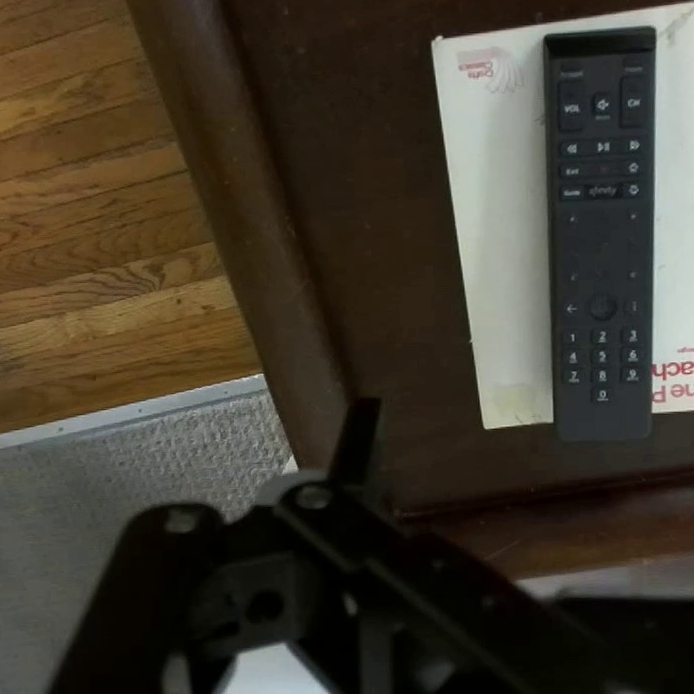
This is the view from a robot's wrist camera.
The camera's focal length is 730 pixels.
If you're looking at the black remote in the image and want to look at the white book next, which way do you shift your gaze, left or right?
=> left
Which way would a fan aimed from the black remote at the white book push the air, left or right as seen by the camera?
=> left
